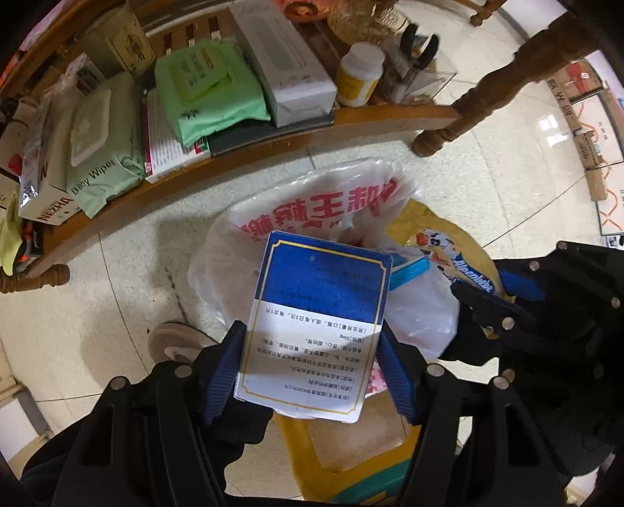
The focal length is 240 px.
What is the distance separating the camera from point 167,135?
0.706 ft

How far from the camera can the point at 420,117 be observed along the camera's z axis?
275 mm

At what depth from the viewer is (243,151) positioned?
250mm

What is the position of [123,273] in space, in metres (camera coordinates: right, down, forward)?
(-0.386, 0.022, 0.387)

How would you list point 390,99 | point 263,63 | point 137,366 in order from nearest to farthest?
point 263,63, point 390,99, point 137,366

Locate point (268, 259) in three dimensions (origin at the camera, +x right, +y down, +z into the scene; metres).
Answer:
(-0.019, -0.002, 0.108)

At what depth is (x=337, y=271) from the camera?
4.20 inches

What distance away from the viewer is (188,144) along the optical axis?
198 mm

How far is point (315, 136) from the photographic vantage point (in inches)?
10.61

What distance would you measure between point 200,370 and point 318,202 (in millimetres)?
188

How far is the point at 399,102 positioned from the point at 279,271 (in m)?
0.306

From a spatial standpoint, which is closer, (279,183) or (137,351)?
(279,183)

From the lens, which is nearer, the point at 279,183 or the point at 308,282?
the point at 308,282

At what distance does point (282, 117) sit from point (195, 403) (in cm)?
25.0

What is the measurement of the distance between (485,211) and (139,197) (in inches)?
28.23

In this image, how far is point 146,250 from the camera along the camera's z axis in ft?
1.292

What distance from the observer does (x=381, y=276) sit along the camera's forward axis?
10.6cm
